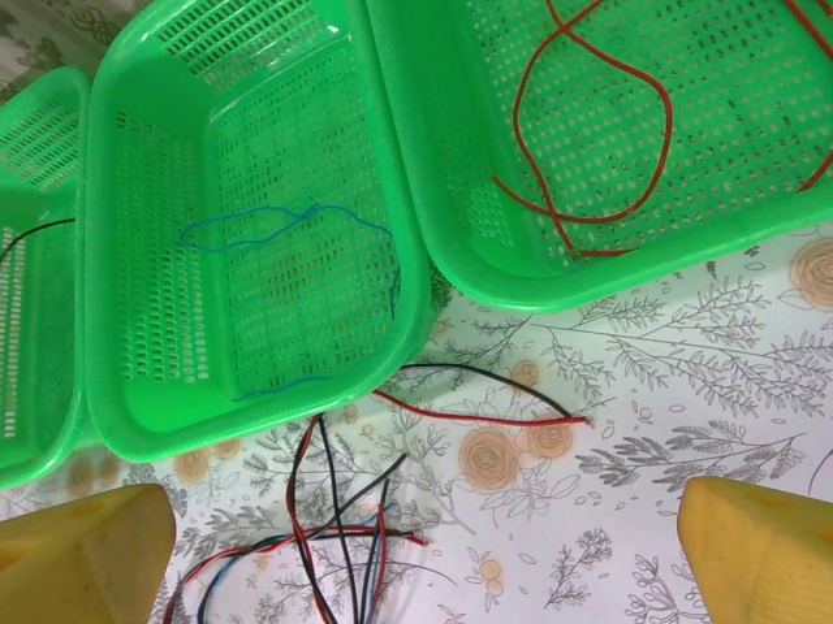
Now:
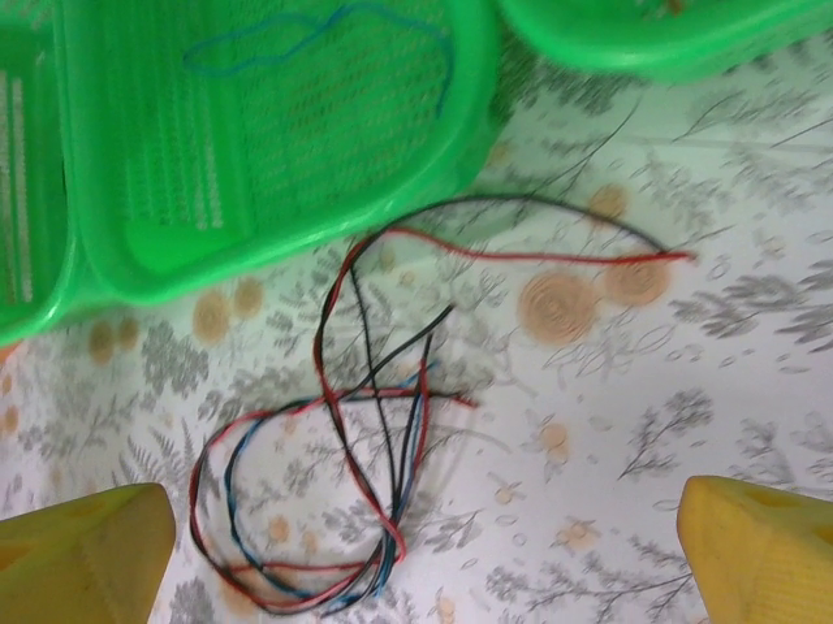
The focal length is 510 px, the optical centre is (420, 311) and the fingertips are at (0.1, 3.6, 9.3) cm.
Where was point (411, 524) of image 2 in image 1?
out of view
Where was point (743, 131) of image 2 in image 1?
[617, 326]
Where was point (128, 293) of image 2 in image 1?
[126, 450]
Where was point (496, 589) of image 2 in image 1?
out of view
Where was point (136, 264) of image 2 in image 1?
[134, 422]
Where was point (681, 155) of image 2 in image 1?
[575, 341]
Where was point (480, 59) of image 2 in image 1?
[419, 275]
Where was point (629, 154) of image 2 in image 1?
[538, 337]
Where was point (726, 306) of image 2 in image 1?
[615, 460]
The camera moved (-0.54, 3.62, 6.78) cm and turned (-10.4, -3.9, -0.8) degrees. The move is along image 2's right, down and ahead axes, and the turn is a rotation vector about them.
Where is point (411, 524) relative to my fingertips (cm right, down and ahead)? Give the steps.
In image 1: out of view, so can't triangulate
Estimated depth ≈ 29.2 cm
Right of the camera = (x − centre x) × depth / focal length = (411 − 420) × 29.2 / 510 = -0.5 cm
Down from the camera = (y − centre y) × depth / focal length = (524 − 311) × 29.2 / 510 = 12.2 cm
From the fingertips = (right, down, depth) − fingertips = (-0.5, 12.2, 29.2) − (0.1, 3.6, 9.3) = (-0.6, 8.6, 19.9) cm
Is that point where the fingertips would close? no
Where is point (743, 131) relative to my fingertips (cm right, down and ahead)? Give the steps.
In image 1: (617, 326)
Lens distortion: small
Corrected for the turn = (617, 326) rotated by (10.4, 3.9, 0.8) degrees = (661, 235)
Parallax in y = 235 − 131 = 104 px
Pixels from centre = 235 − 311 = -76 px
Depth = (focal length × move down − pixels from centre × move ahead) / parallax = (510 × 3.62 − (-76) × 6.78) / 104 = (1846.2 − (-515.28)) / 104 = 2361.48 / 104 = 22.7 cm
Right of the camera ≈ 14.6 cm
Down from the camera ≈ -8.1 cm
From the fingertips = (right, down, depth) − fingertips = (14.6, -8.1, 22.7) − (0.1, 3.6, 9.3) = (14.5, -11.7, 13.4) cm
Is that point where the fingertips would close? no
